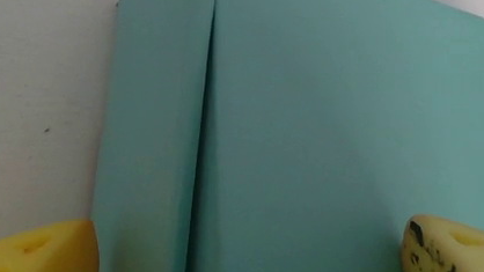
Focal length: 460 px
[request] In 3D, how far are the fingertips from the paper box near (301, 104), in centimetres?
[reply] 3.0 cm, roughly.
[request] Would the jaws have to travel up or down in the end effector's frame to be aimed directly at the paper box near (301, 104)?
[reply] Move up.
